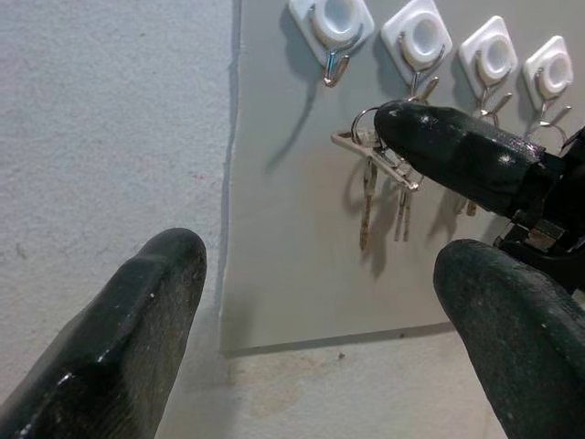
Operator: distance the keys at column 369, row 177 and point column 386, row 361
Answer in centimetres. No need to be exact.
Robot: 15 cm
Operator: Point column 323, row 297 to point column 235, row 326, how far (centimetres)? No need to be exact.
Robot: 6 cm
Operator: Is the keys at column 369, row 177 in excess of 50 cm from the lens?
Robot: no
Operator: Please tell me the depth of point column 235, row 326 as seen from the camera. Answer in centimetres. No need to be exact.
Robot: 24 cm
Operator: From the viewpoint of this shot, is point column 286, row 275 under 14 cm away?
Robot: no
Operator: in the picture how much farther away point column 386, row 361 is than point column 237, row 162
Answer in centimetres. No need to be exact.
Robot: 8 cm
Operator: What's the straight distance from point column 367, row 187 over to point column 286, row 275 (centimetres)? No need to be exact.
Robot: 8 cm
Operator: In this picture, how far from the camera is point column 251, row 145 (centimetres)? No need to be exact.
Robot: 21 cm
